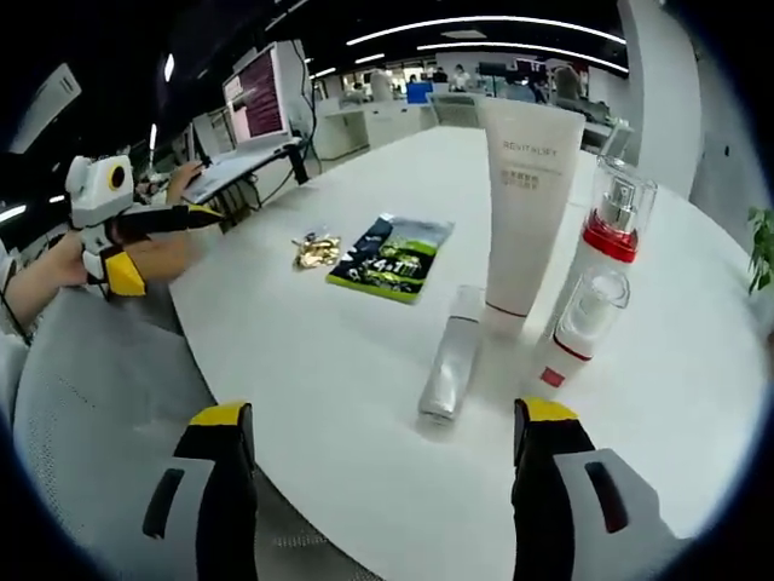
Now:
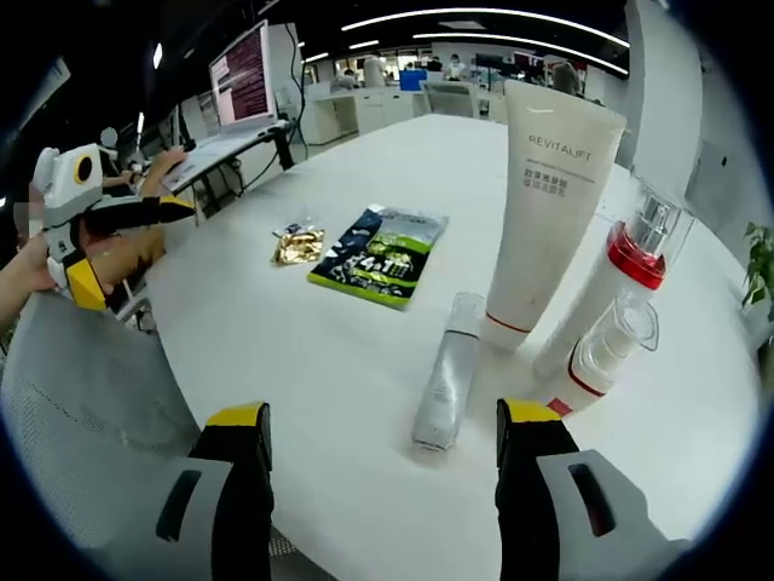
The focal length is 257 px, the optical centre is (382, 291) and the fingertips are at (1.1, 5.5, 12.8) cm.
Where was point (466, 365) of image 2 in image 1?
[467, 346]
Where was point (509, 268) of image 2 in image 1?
[499, 259]
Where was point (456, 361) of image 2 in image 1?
[458, 342]
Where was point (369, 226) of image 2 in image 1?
[381, 233]
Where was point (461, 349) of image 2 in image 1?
[463, 332]
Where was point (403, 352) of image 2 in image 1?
[412, 340]
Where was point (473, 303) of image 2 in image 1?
[474, 294]
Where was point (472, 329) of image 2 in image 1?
[472, 315]
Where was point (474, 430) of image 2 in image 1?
[478, 404]
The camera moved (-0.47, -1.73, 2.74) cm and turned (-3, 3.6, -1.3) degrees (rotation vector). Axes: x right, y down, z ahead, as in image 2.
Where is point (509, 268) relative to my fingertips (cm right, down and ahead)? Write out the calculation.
Match in image 1: (499, 259)
Lens distortion: small
With the camera's turn undone = (499, 259) rotated by (3, -3.6, 1.3) degrees = (482, 249)
Disparity in x = 482 - 509 = -27 px
Pixels from centre = 482 - 382 = 100 px
Depth = (focal length * move right - pixels from centre * move ahead) / disparity = (257 * (-0.47) - 100 * 2.74) / (-27) = (-120.79 - 274) / (-27) = -394.79 / (-27) = 14.6 cm
Right of the camera: about 8.0 cm
Down from the camera: about -1.5 cm
From the fingertips = (right, down, depth) - fingertips = (8.0, -1.5, 14.6) - (1.1, 5.5, 12.8) = (6.9, -7.0, 1.8) cm
Between the fingers? no
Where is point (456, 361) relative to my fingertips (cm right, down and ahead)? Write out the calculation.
Match in image 1: (458, 342)
Lens distortion: small
With the camera's turn undone = (458, 342) rotated by (3, -3.6, 1.3) degrees = (439, 329)
Disparity in y = 329 - 361 = -32 px
Pixels from centre = 329 - 291 = 38 px
Depth = (focal length * move down - pixels from centre * move ahead) / disparity = (257 * (-1.73) - 38 * 2.74) / (-32) = (-444.61 - 104.12) / (-32) = -548.73 / (-32) = 17.1 cm
Right of the camera: about 5.3 cm
Down from the camera: about 4.9 cm
From the fingertips = (right, down, depth) - fingertips = (5.3, 4.9, 17.1) - (1.1, 5.5, 12.8) = (4.2, -0.6, 4.3) cm
Between the fingers? no
